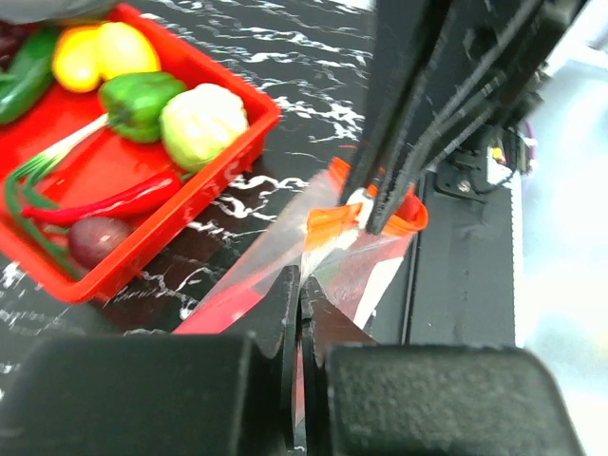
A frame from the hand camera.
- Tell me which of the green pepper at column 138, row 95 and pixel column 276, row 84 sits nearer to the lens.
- The green pepper at column 138, row 95
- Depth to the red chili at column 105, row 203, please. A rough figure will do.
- 15 inches
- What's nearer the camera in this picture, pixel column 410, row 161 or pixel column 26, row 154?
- Pixel column 410, row 161
